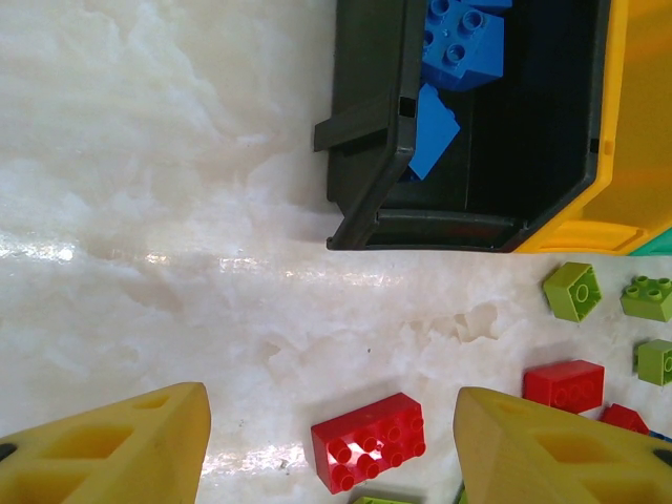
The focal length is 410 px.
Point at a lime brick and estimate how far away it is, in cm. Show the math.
Location: (572, 293)
Edge pixels: (562, 266), (584, 317)
Span in the image = sqrt((584 - 562)**2 + (317 - 266)**2) = 56 px
Actual span ~ 4.0 cm
Distance from the camera = focal length * actual span / span in the image = 410 * 4.0 / 56 = 29.3 cm
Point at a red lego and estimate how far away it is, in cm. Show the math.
Location: (374, 438)
Edge pixels: (316, 463), (424, 422)
Span in the image = sqrt((424 - 316)**2 + (463 - 422)**2) = 116 px
Actual span ~ 6.6 cm
Distance from the camera = focal length * actual span / span in the image = 410 * 6.6 / 116 = 23.3 cm
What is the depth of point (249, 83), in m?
0.202
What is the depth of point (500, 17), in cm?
22.5
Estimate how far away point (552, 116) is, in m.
0.213
